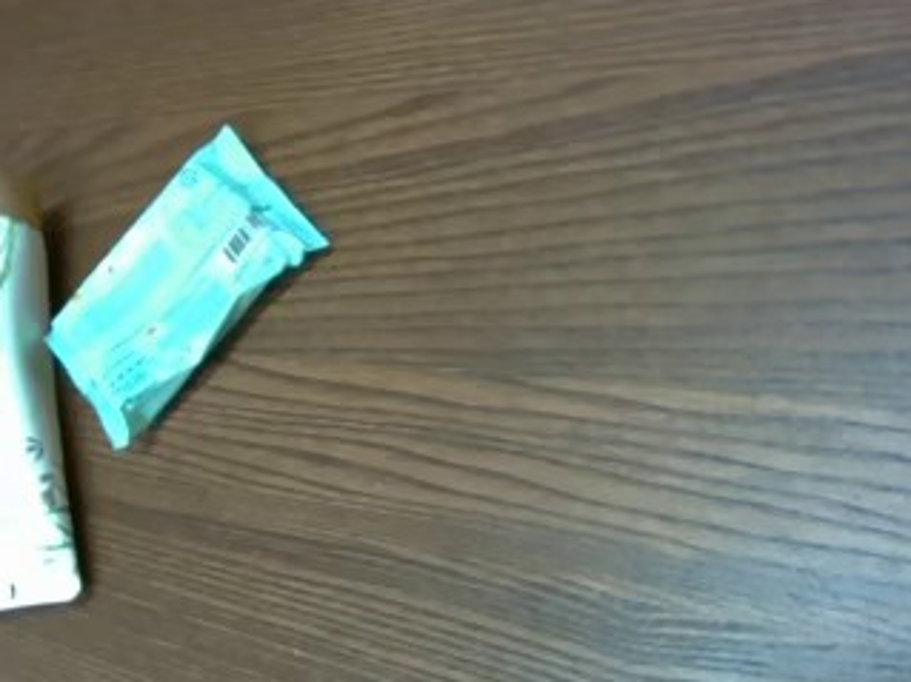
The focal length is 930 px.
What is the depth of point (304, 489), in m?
0.376
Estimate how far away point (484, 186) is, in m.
0.365
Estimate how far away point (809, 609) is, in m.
0.277
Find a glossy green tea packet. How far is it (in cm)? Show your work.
Pixel: (224, 232)
Endpoints: (77, 384), (275, 186)
Size in pixels = sqrt((275 - 77)^2 + (384 - 186)^2) = 280 px
Physical size: about 12.4 cm
Depth = focal length * physical size / size in pixels = 930 * 12.4 / 280 = 41.2 cm
